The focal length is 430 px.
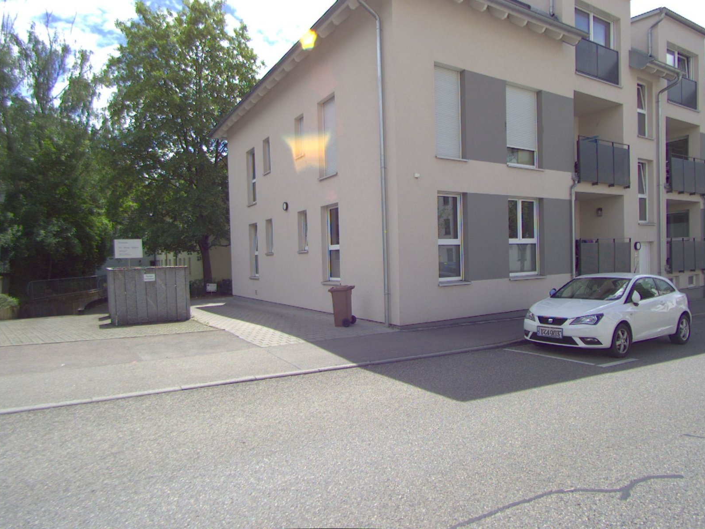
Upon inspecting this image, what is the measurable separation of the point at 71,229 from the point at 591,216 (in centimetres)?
2522

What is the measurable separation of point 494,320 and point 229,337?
6.34m

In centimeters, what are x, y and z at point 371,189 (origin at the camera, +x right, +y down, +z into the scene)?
(45, -170, 1034)

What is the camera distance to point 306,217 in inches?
521

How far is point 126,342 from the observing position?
302 inches

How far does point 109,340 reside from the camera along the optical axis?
794 centimetres

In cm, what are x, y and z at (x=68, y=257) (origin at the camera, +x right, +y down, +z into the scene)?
(-1945, -45, 2901)

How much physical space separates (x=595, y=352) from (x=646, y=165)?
1144 cm

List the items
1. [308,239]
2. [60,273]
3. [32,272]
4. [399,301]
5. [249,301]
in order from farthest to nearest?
[60,273] → [32,272] → [249,301] → [308,239] → [399,301]

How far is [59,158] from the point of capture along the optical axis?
2483cm

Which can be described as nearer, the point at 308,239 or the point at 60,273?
the point at 308,239

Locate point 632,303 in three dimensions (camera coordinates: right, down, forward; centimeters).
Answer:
(510, 69, 811)

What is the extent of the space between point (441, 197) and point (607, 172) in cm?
575

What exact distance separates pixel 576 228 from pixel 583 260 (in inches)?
121

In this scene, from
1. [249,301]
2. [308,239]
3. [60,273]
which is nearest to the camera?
[308,239]

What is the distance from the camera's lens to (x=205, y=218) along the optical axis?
22.2 m

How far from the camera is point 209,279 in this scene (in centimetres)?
2500

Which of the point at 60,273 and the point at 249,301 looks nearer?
the point at 249,301

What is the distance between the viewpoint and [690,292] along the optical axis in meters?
17.8

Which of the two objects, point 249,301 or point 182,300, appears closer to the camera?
point 182,300

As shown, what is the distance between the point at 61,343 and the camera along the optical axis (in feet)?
24.5

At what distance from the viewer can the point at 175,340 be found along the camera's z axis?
311 inches

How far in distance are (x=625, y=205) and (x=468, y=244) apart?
7.67m
